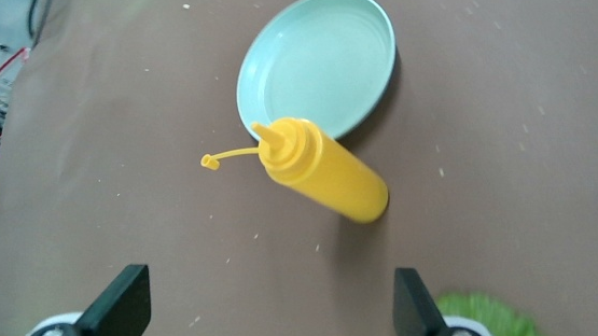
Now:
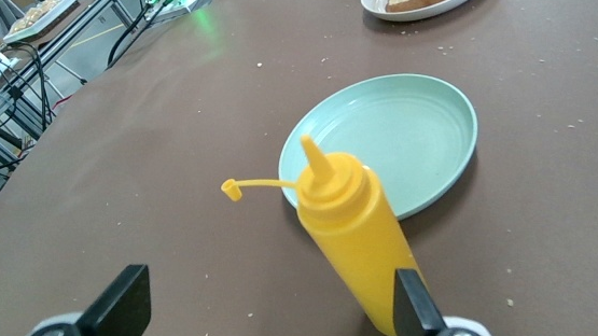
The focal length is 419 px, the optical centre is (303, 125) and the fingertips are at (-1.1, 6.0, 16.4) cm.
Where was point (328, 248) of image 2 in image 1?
[297, 189]
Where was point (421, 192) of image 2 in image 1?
[360, 102]
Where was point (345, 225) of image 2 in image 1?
[305, 172]
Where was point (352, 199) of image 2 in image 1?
[304, 154]
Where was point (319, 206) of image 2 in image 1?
[281, 167]
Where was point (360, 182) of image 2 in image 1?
[305, 140]
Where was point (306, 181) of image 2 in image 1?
[265, 150]
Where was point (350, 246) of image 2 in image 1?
[314, 183]
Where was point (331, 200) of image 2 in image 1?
[288, 160]
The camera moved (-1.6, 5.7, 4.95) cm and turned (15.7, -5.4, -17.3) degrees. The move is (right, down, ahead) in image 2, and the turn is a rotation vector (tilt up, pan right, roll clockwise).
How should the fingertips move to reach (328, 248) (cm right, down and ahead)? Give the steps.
In image 1: (297, 189)
Lens distortion: small
Corrected for the turn = (297, 189) rotated by (-15.7, 5.4, 17.3) degrees = (299, 314)
Parallax in y = 314 - 248 = 66 px
Pixels from centre = 314 - 125 = 189 px
Depth = (focal length × move down - pixels from centre × move ahead) / parallax = (419 × 5.7 - 189 × 4.95) / 66 = (2388.3 - 935.55) / 66 = 1452.75 / 66 = 22.0 cm
Right of the camera = (x - centre x) × depth / focal length = (328 - 303) × 22.0 / 419 = 1.3 cm
Down from the camera = (y - centre y) × depth / focal length = (248 - 125) × 22.0 / 419 = 6.5 cm
From the fingertips = (right, down, depth) - fingertips = (1.3, 6.5, 22.0) - (-1.1, 6.0, 16.4) = (2.4, 0.5, 5.6) cm
If I closed now, would that point be between the fingertips? no
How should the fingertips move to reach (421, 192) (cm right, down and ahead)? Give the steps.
In image 1: (360, 102)
Lens distortion: small
Corrected for the turn = (360, 102) rotated by (-15.7, 5.4, 17.3) degrees = (389, 243)
Parallax in y = 243 - 192 = 51 px
Pixels from centre = 243 - 125 = 118 px
Depth = (focal length × move down - pixels from centre × move ahead) / parallax = (419 × 5.7 - 118 × 4.95) / 51 = (2388.3 - 584.1) / 51 = 1804.2 / 51 = 35.4 cm
Right of the camera = (x - centre x) × depth / focal length = (421 - 303) × 35.4 / 419 = 10.0 cm
Down from the camera = (y - centre y) × depth / focal length = (192 - 125) × 35.4 / 419 = 5.7 cm
From the fingertips = (right, down, depth) - fingertips = (10.0, 5.7, 35.4) - (-1.1, 6.0, 16.4) = (11.1, -0.3, 19.0) cm
If I closed now, would that point be between the fingertips? no
